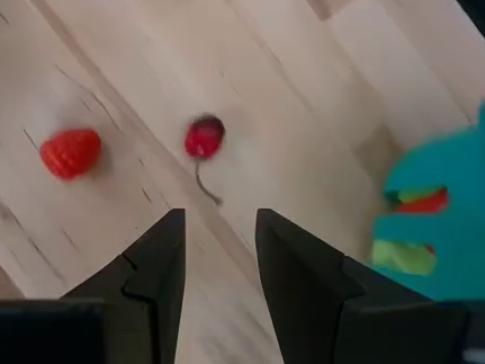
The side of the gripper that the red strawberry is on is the left.
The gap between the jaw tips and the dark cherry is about 7.7 cm.
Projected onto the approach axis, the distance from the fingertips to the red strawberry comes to 5.7 cm.
